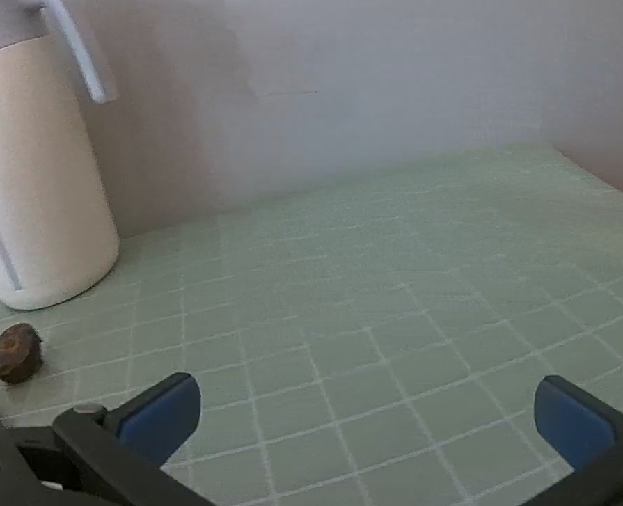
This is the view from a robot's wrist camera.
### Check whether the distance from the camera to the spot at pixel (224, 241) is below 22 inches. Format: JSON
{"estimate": true}

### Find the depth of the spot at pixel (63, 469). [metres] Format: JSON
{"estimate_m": 0.080}

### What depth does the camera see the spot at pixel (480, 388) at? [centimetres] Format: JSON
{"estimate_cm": 23.6}

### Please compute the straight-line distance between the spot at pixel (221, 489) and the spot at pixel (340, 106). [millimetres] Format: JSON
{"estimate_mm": 387}

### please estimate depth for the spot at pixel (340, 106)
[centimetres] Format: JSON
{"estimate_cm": 49.8}

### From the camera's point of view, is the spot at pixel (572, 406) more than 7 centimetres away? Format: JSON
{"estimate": true}

